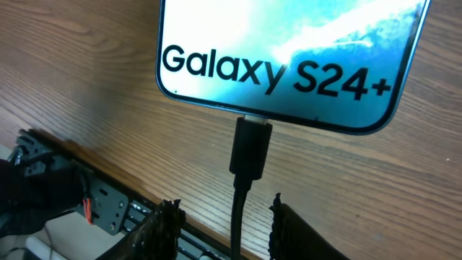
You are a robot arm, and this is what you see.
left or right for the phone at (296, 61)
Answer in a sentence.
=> In the photo, the phone at (296, 61) is found to the right of the gripper.
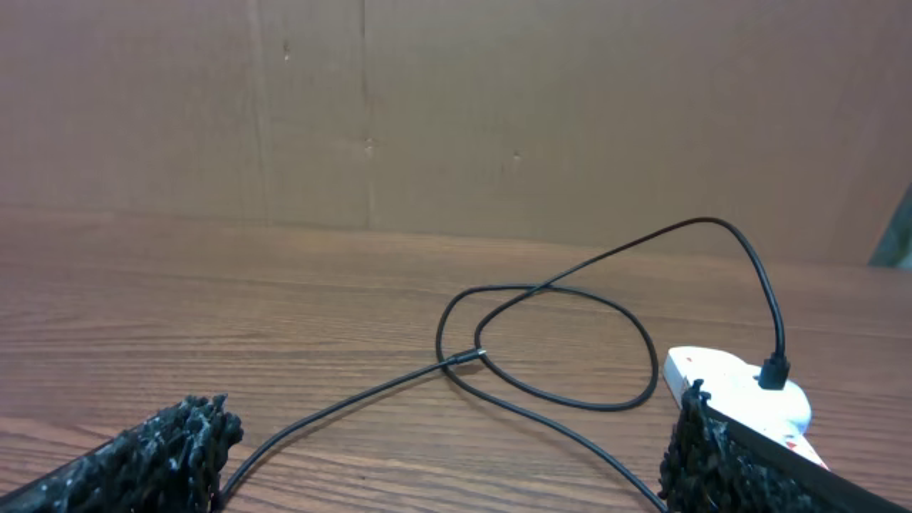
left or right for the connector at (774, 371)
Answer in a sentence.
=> In the photo, the connector at (774, 371) is found to the right of the gripper.
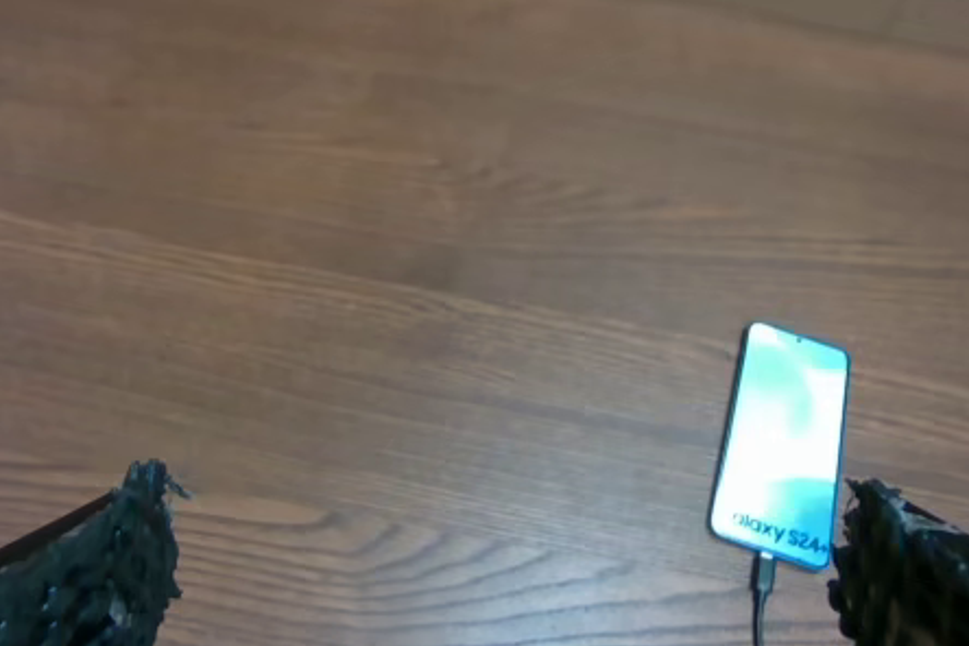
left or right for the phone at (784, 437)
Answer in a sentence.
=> In the photo, the phone at (784, 437) is found to the right of the gripper.
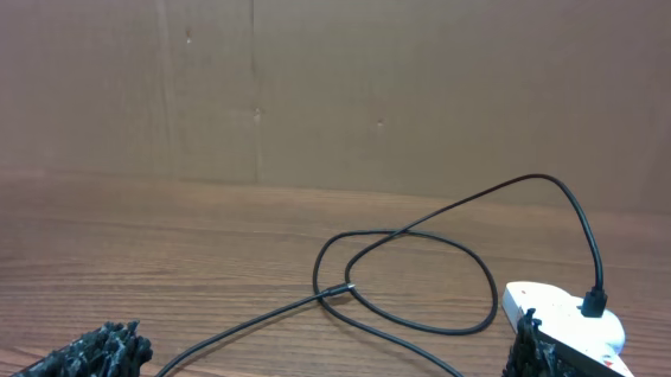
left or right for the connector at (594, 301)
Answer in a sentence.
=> In the photo, the connector at (594, 301) is found to the right of the gripper.
